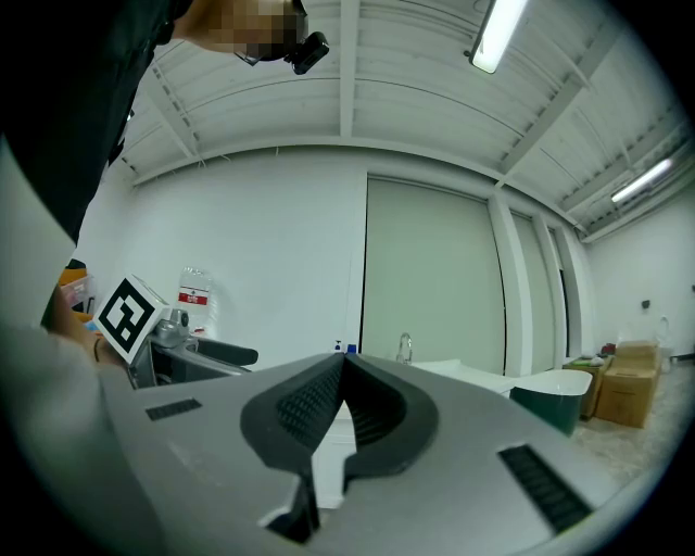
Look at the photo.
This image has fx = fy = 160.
> Range to point (249, 242)?
3.9 feet
> What is the true 3D distance from point (406, 260) to point (310, 205)?
3.1 feet
> So which is further, point (310, 152) or point (272, 340)?
point (310, 152)
> How far is point (318, 219) to point (392, 285)?
2.6 feet
> what's the real distance point (310, 152) to point (249, 242)
3.9 feet
> Give me the depth of point (406, 260).
4.5 feet
> If I'm looking through this camera, how far away is point (310, 205)?
4.3 feet
> Need depth of point (318, 219) from the camera.
4.1 feet
